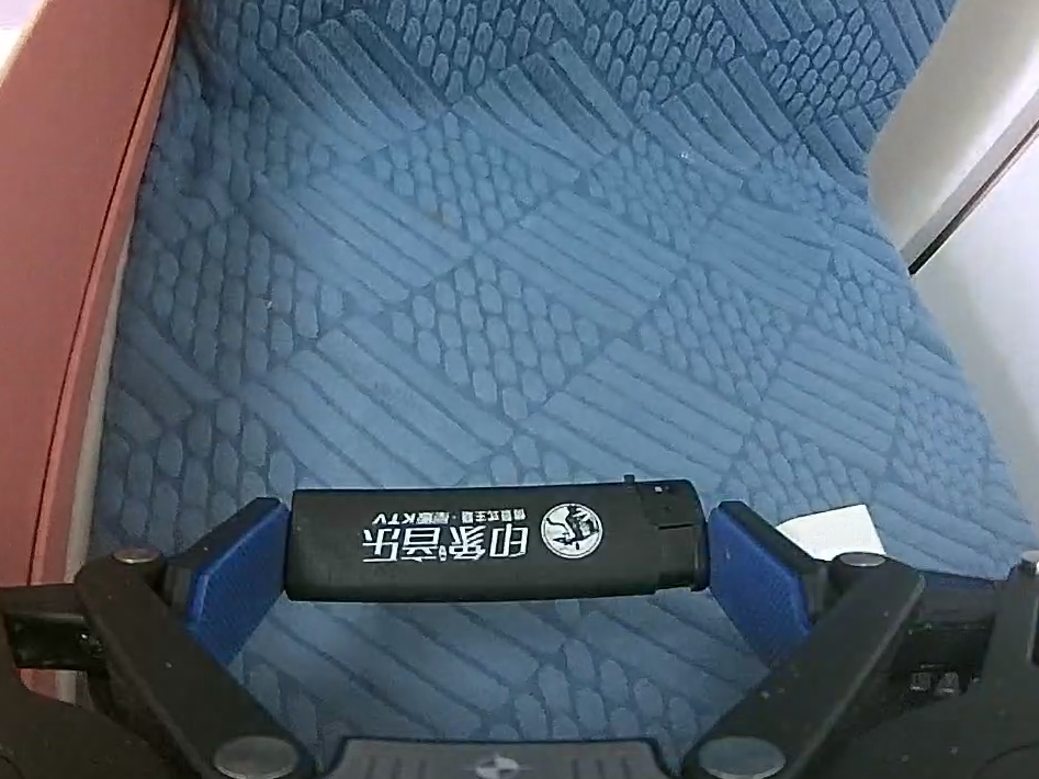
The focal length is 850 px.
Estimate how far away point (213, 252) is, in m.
0.248
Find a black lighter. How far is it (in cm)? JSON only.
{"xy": [493, 540], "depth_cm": 13.5}
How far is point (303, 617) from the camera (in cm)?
18.8
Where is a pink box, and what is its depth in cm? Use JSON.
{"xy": [65, 96], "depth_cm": 15.5}
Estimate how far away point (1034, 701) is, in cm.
6.2
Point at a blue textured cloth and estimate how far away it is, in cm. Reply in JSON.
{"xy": [504, 128], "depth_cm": 33.4}
